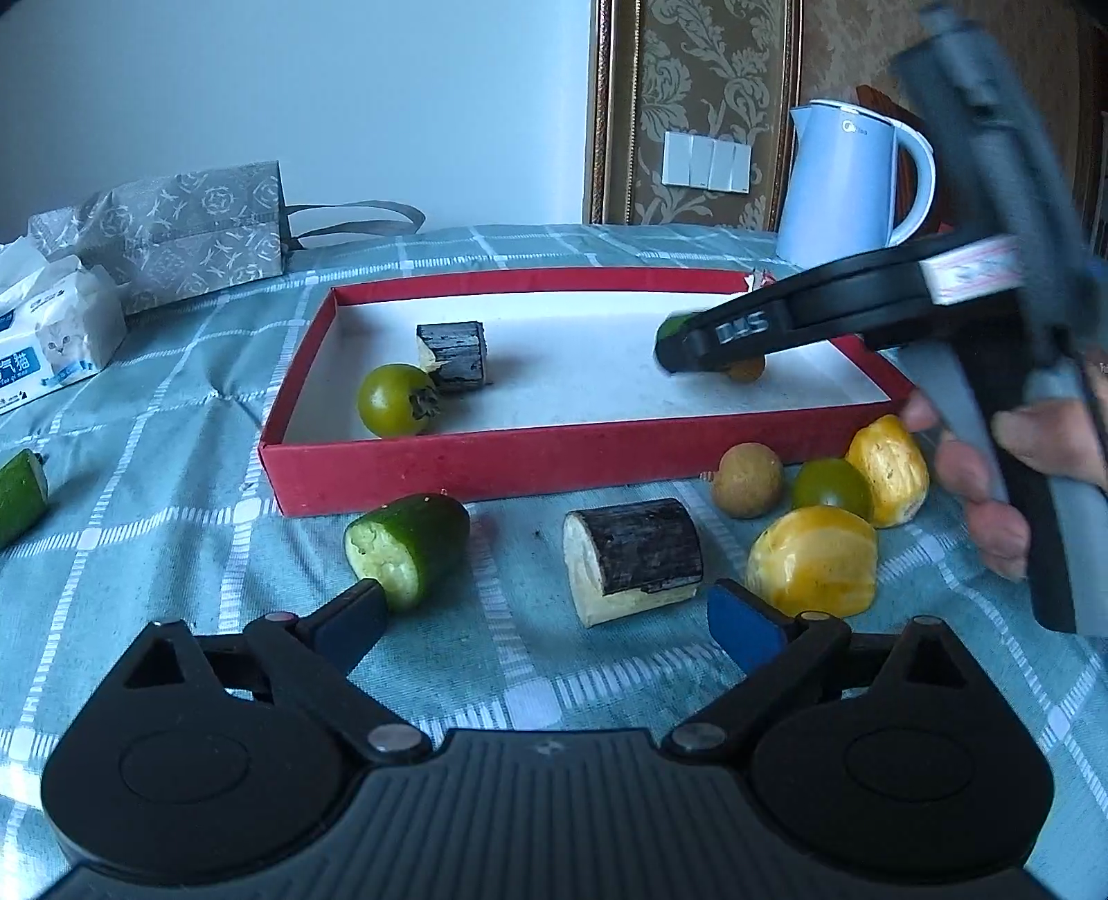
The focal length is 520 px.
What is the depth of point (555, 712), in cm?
12.7
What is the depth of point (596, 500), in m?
0.20
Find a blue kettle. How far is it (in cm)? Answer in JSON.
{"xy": [840, 198], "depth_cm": 49.7}
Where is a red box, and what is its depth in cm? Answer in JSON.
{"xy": [579, 408], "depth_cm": 25.2}
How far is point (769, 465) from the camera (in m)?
0.18
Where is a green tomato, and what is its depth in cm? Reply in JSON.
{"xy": [398, 398], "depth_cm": 20.3}
